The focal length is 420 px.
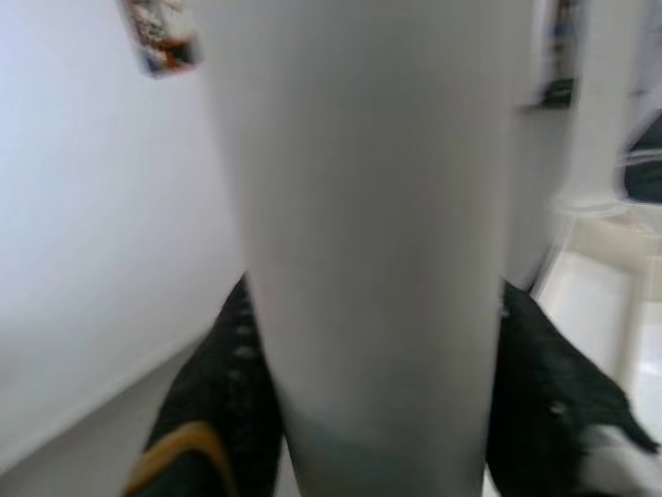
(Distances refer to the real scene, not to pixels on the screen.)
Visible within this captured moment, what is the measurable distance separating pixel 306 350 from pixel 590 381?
3.9 cm

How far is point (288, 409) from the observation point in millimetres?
62

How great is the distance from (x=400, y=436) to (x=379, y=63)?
48 millimetres

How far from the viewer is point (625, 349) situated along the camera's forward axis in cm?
25.7

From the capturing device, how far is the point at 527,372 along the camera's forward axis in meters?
0.060

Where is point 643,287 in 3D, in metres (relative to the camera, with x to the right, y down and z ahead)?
(0.224, 0.032, 0.305)

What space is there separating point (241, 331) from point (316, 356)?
1.4cm

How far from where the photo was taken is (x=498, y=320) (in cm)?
6.2

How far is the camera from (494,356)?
64 mm

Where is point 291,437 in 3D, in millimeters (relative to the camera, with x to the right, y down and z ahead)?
(-7, 30, 66)

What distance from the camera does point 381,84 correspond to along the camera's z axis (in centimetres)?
5.0

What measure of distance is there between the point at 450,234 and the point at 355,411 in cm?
2.7

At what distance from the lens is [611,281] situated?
32.0cm

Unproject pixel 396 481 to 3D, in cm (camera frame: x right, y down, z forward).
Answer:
(0.9, 3.4, 6.1)

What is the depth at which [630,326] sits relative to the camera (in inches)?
10.79

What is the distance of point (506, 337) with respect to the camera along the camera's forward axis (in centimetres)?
6.4

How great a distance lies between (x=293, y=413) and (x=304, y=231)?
0.028 meters

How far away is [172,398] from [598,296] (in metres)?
0.329
